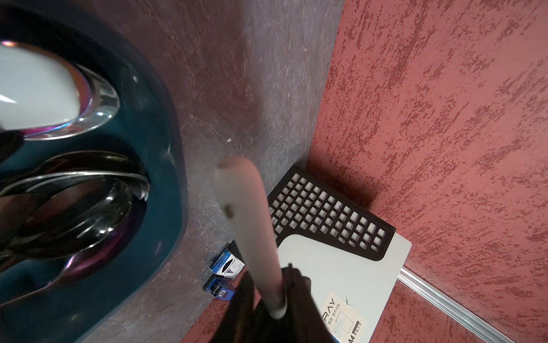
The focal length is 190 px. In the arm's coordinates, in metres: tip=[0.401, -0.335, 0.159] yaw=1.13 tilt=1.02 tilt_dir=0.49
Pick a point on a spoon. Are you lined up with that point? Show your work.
Spoon: at (90, 260)
Where the gripper would land if it went straight down: (163, 180)
Offset right in the image ~ -0.059 m
Offset up in the image ~ -0.020 m
Image right, in the arm's axes = (cos(yaw), sin(yaw)) = (cos(1.13), sin(1.13)) = (0.427, 0.904)
Image up, in the arm's axes = (-sin(yaw), cos(yaw)) = (-0.904, 0.427)
Move = offset right * image right + offset up * image up = -0.059 * (0.427, 0.904) + (-0.020) * (-0.904, 0.427) = (-0.007, -0.062) m
Goal = tip + move = (0.401, -0.335) + (-0.007, -0.062) = (0.394, -0.397) m
Distance to move = sqrt((-0.007)**2 + (-0.062)**2) = 0.062 m
Lined up (within 0.02 m)? 0.062 >= 0.02, so no
